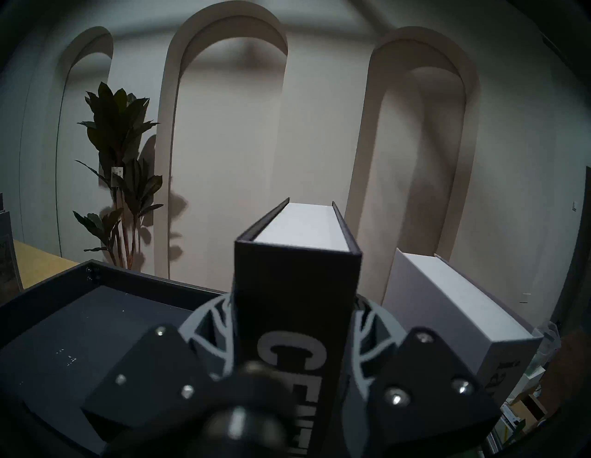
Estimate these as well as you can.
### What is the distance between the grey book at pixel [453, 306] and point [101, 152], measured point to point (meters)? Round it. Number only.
1.8

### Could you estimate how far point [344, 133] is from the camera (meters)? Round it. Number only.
1.3

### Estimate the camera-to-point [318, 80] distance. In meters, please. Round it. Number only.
1.3

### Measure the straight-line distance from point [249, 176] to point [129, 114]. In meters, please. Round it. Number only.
0.8

